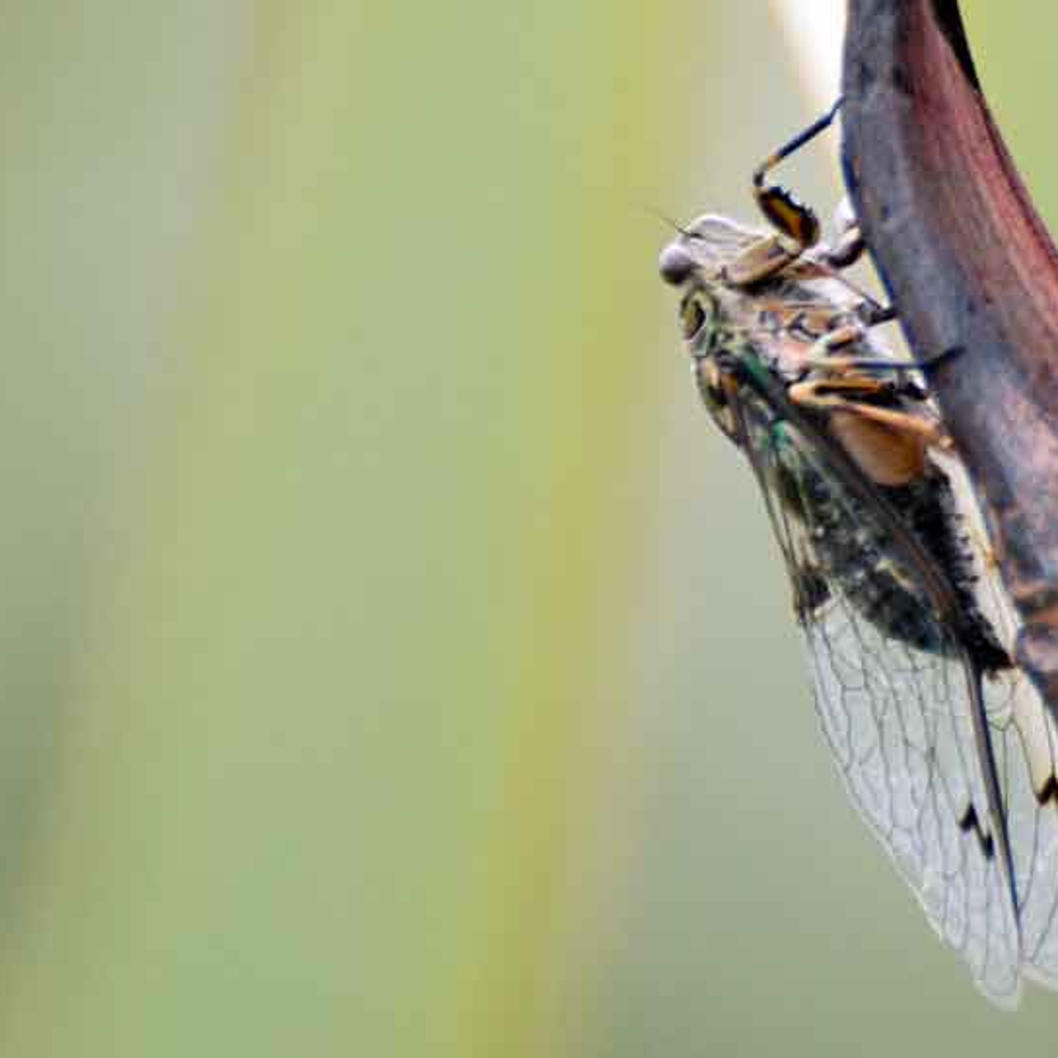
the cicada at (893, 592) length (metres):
0.030
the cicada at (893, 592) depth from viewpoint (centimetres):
10.6
